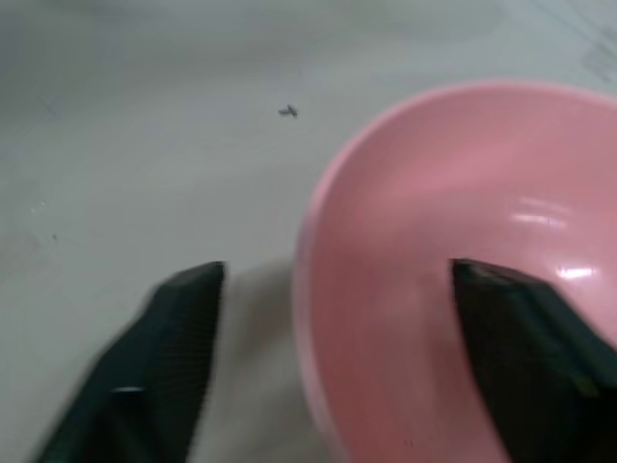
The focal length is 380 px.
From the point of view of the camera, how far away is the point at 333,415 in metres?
0.078

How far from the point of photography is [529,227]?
0.443ft

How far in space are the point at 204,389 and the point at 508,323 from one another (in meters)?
0.064

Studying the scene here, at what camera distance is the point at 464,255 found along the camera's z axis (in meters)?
0.123

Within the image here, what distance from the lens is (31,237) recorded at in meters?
0.133

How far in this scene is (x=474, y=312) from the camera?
0.088 meters

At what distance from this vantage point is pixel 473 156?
122mm

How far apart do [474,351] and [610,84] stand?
0.246 metres

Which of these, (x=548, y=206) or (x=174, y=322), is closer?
(x=174, y=322)

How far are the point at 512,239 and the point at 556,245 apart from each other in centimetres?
1.7

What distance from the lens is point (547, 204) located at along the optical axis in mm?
133

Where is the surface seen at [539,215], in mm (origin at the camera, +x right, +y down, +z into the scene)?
(85, -5, 135)

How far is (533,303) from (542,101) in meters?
0.073

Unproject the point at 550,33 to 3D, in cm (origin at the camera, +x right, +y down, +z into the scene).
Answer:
(17.3, -13.7, 26.1)

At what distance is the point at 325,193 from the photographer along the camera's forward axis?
3.54 inches

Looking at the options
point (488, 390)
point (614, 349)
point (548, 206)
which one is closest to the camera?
point (614, 349)

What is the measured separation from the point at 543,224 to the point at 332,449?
0.112 meters

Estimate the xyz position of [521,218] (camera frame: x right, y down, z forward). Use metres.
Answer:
(0.078, -0.004, 0.135)

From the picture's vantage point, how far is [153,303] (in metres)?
0.074

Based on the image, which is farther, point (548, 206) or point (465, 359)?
point (548, 206)

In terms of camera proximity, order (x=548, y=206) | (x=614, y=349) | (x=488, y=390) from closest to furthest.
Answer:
(x=614, y=349), (x=488, y=390), (x=548, y=206)

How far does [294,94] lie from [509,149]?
0.105 meters

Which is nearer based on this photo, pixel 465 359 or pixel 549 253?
pixel 465 359
